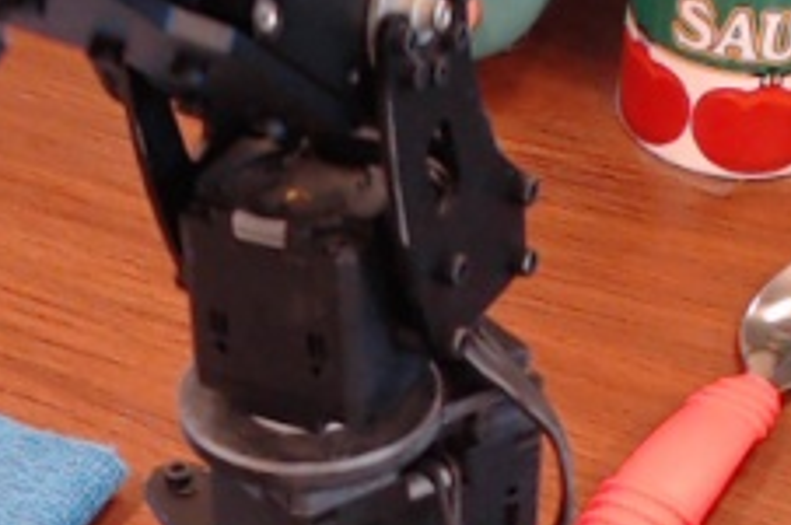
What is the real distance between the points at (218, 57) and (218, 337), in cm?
6.3
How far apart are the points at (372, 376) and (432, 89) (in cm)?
4.6
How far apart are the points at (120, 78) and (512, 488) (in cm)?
9.2
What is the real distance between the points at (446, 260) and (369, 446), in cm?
2.9
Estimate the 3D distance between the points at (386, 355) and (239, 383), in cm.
2.2
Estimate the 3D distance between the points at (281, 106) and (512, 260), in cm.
6.1
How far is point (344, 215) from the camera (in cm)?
29.2
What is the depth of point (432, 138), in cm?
28.2
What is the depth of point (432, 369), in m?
0.32
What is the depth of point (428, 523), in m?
0.33
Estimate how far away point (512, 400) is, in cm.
32.5
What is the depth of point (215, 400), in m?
0.32
